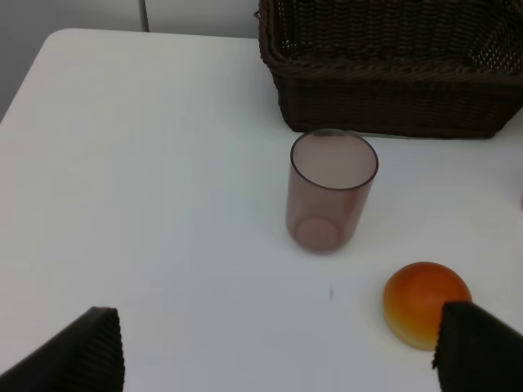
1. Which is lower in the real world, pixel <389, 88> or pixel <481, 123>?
Pixel <481, 123> is lower.
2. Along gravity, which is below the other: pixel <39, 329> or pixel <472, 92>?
Pixel <39, 329> is lower.
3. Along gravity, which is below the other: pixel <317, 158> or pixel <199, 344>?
Pixel <199, 344> is lower.
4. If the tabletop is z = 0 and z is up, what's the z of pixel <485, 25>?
Its height is 6.5 centimetres.
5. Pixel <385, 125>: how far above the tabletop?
It's 2.6 centimetres up.
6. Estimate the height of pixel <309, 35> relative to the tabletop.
It's 3.2 centimetres up.
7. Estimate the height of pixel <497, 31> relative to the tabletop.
Its height is 7.1 centimetres.
